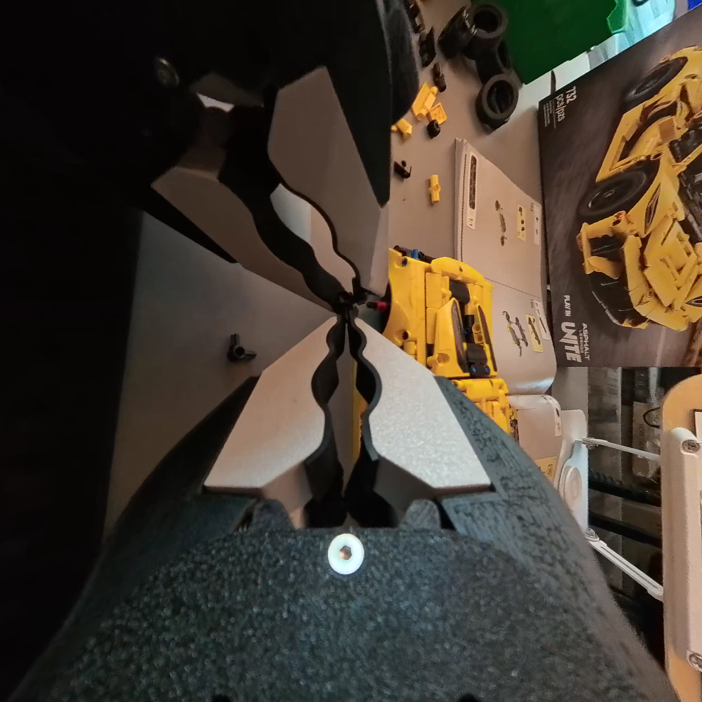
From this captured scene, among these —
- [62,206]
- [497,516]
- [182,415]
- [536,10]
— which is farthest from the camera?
[536,10]

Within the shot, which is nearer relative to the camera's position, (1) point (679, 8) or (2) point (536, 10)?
(2) point (536, 10)

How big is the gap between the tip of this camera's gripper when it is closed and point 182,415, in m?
0.099

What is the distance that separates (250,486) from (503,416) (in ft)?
0.656

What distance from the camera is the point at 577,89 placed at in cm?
38.7

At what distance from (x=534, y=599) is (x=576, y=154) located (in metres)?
0.534

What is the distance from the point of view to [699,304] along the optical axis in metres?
0.320

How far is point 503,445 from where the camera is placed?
2.86 inches

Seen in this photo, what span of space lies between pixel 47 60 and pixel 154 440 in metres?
0.138

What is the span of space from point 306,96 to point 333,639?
0.107 m

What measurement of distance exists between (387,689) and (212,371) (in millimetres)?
152

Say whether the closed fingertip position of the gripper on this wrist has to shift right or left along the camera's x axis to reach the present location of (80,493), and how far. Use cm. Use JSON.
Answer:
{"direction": "left", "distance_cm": 10.6}

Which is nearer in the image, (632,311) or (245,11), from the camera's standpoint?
(245,11)

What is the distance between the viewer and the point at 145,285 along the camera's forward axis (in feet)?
0.478

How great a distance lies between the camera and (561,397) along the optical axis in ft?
1.479

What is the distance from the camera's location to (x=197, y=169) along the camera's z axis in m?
0.090

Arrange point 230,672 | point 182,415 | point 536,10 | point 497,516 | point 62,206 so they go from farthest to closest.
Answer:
1. point 536,10
2. point 182,415
3. point 62,206
4. point 497,516
5. point 230,672

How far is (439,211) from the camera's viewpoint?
0.287 meters

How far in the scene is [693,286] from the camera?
323mm

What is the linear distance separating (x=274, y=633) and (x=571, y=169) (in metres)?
0.549

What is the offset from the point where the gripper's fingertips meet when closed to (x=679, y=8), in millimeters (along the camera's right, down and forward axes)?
(1469, -1512, 1162)

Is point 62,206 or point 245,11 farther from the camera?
point 62,206

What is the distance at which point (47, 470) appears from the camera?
109 mm

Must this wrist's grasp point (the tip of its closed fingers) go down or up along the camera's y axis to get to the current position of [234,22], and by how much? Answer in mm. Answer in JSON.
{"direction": "up", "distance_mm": 50}

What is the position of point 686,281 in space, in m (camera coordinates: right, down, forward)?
(0.371, -0.077, 0.326)

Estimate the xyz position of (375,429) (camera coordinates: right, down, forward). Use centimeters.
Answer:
(0.6, 2.0, 7.7)

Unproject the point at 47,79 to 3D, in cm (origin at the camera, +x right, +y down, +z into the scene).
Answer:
(-7.0, -6.3, 6.8)
